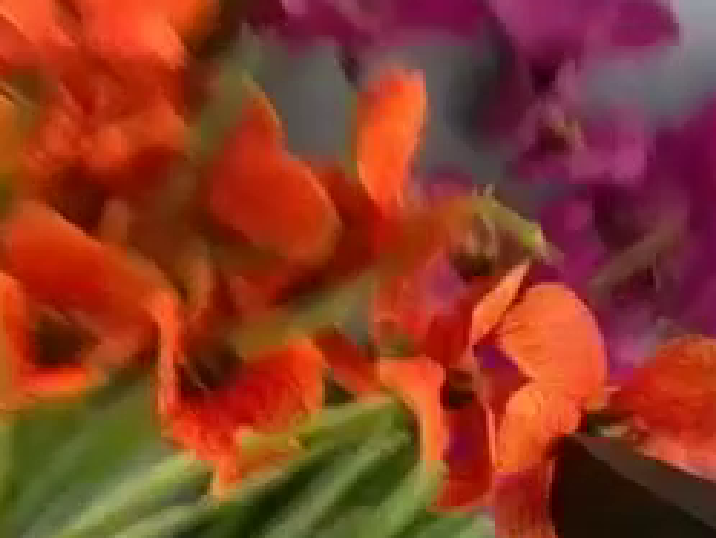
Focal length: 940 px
In three-dimensional space, how far apart are pixel 605,487 and pixel 4,231 (meters)? Tell me briefly.
Answer:
The distance separating pixel 605,487 and pixel 4,231 is roughly 0.076 metres.
How far are pixel 582,35 and pixel 447,30 from each other (meters)? Tell me briefly.
Answer:
The vector from pixel 582,35 to pixel 447,30 has a length of 0.024 metres.
How far does pixel 12,464 sit from pixel 355,467 (meters)? Tell me briefly.
Answer:
The distance from pixel 355,467 to pixel 12,464 is 0.055 metres.
What is the distance between the camera and pixel 12,464 (meters)? Tell me briefly.
Answer:
Pixel 12,464 sits 0.132 metres from the camera.
